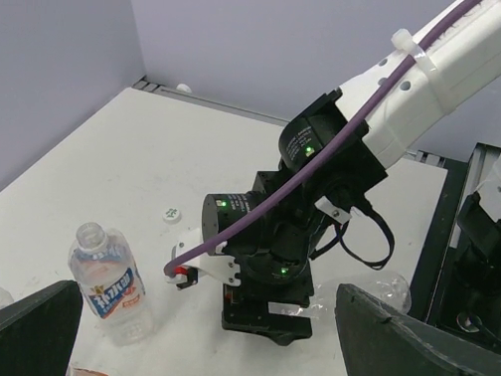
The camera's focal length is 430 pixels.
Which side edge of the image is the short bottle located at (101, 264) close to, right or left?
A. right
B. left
B. left
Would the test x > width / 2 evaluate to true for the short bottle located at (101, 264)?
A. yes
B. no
B. no
